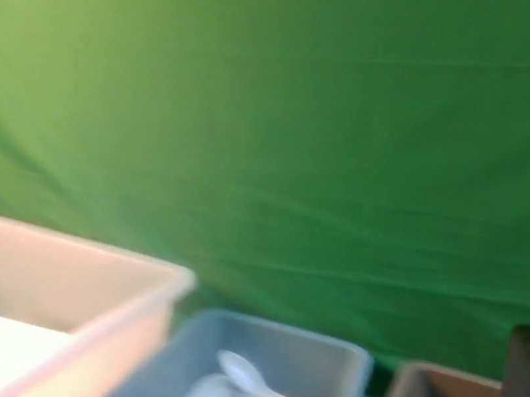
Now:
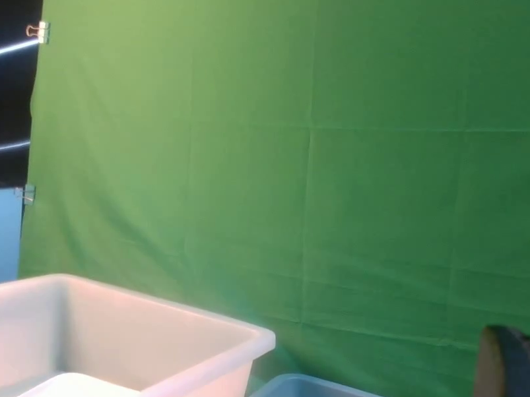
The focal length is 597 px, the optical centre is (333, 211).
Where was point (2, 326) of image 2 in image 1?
out of view
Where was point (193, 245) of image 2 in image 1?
[101, 180]
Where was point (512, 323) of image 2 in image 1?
[425, 258]
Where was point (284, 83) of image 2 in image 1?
[191, 5]
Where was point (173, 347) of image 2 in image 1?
[86, 285]
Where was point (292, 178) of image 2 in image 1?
[204, 110]
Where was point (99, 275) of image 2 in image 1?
[0, 210]
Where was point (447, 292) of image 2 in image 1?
[363, 228]
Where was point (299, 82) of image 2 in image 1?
[207, 5]
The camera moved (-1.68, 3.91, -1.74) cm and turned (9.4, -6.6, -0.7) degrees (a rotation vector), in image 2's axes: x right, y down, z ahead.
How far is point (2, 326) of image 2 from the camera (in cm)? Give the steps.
In image 1: out of view, so can't triangulate
Depth ≈ 79.5 cm
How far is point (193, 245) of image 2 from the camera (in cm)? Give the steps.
In image 1: (101, 180)
Lens distortion: small
Without the rotation = (101, 180) rotated by (-9.4, 6.6, 0.7) degrees = (176, 275)
Disparity in y = 275 - 245 = 30 px
Pixels from centre = 275 - 211 = 64 px
Depth = (focal length * move down - pixels from centre * move ahead) / disparity = (597 * 3.91 - 64 * (-1.74)) / 30 = (2334.27 - (-111.36)) / 30 = 2445.63 / 30 = 81.5 cm
